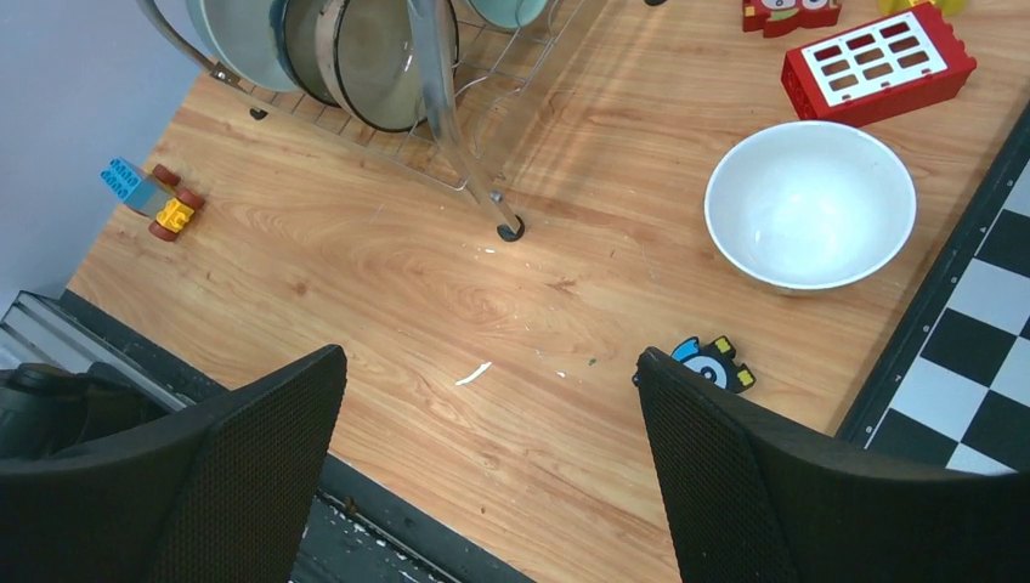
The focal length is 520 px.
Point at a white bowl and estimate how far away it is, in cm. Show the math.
Location: (809, 197)
Edge pixels: (810, 122), (810, 290)
Apparent span = 290 - 122 = 168 px
Physical span ≈ 10.9 cm
Depth = focal length · physical span / apparent span = 520 · 10.9 / 168 = 33.7 cm
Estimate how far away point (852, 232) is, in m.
0.339
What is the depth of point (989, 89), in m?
0.361
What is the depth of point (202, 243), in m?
0.578
